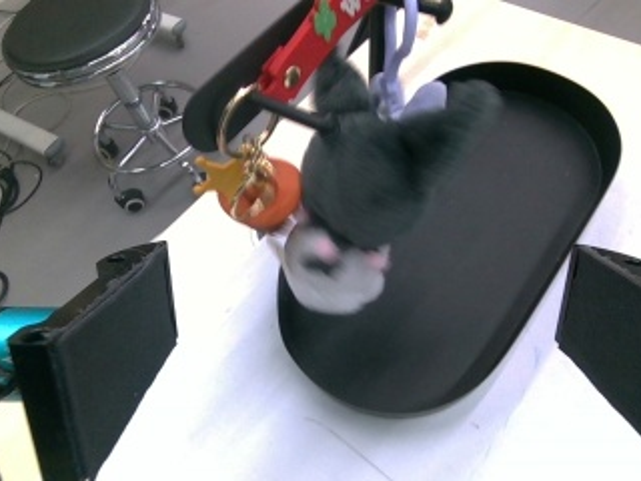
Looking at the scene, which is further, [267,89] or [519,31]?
[519,31]

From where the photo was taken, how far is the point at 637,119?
36.5 centimetres

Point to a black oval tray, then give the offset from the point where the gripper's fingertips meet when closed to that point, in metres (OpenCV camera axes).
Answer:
[509, 261], offset (0.120, 0.007, 0.185)

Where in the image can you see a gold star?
(221, 179)

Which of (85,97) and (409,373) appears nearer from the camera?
(409,373)

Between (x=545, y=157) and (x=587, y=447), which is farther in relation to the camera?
(x=545, y=157)

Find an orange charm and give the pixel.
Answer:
(279,197)

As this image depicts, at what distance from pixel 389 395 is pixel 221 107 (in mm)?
201

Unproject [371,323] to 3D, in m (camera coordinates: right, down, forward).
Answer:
(0.034, 0.055, 0.289)

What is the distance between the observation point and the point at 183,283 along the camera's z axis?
1.124 ft

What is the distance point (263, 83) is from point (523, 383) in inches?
9.03

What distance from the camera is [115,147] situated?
4.022 feet

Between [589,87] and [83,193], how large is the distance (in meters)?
1.223

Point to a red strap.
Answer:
(315, 39)

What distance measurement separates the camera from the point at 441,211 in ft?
1.062

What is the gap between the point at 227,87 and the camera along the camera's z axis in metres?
0.140

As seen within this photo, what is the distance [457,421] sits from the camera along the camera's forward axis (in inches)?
10.04

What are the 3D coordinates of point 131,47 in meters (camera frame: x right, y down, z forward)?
(-0.358, -0.365, 0.819)

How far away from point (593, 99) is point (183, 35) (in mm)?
1510

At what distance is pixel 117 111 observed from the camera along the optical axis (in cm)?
125.1

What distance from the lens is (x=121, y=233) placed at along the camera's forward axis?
1.127 metres
